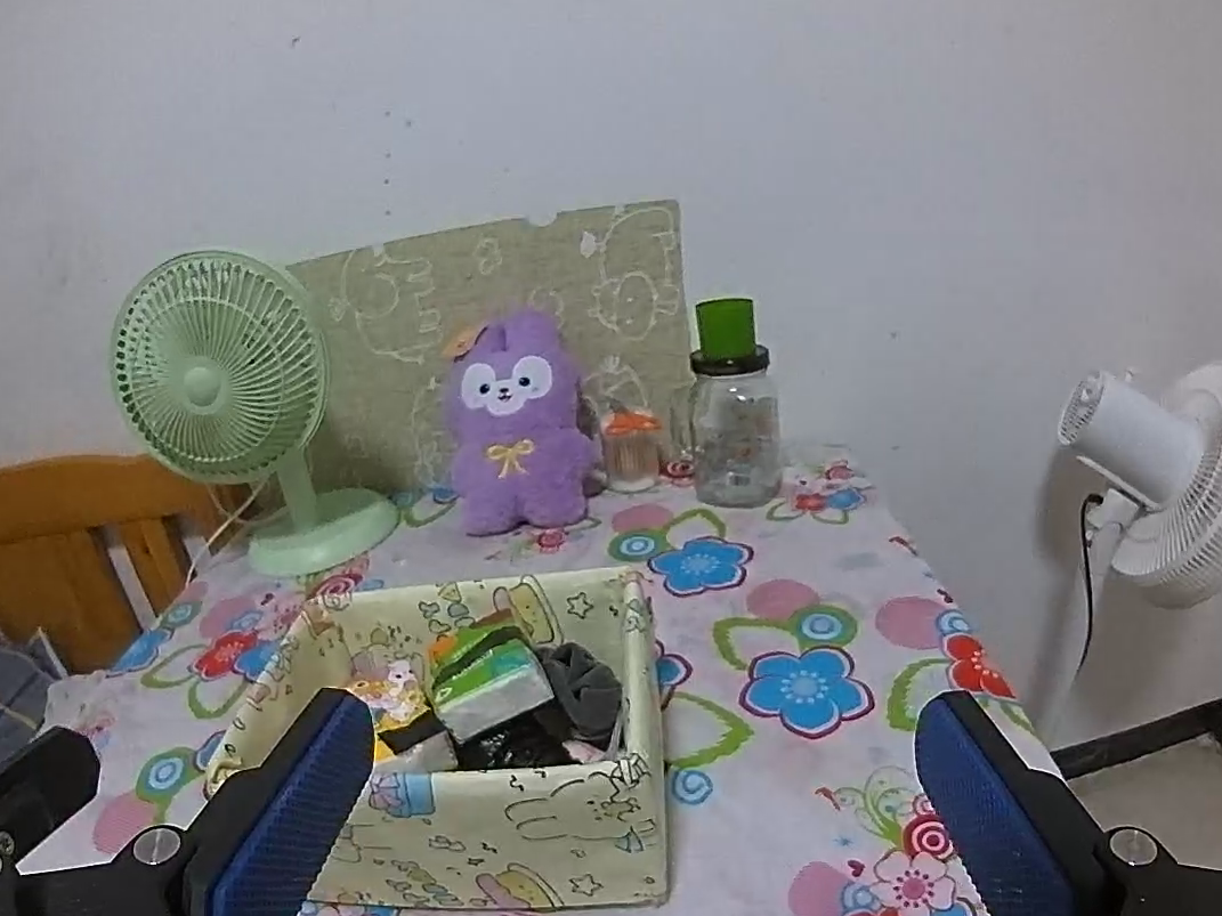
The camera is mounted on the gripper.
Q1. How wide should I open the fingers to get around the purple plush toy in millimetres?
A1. 126

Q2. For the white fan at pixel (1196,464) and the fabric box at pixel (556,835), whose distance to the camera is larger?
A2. white fan

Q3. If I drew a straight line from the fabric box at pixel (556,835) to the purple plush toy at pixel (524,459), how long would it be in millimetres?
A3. 426

